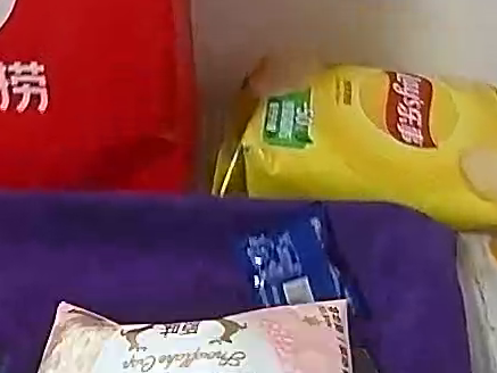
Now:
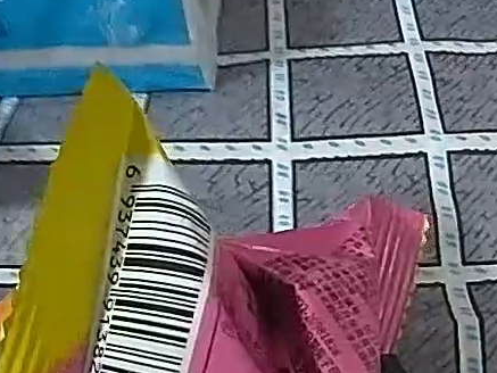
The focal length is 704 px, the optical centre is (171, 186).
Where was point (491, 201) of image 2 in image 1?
out of view
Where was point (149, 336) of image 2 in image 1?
out of view
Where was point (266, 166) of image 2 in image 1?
out of view
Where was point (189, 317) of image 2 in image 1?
out of view
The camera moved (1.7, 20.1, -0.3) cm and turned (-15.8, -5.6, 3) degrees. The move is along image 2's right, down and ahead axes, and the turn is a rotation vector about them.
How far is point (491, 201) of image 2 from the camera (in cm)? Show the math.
Same point in image 1: out of view, so can't triangulate
Depth ≈ 17.2 cm
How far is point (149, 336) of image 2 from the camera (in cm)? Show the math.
Same point in image 1: out of view, so can't triangulate
Depth ≈ 9.8 cm
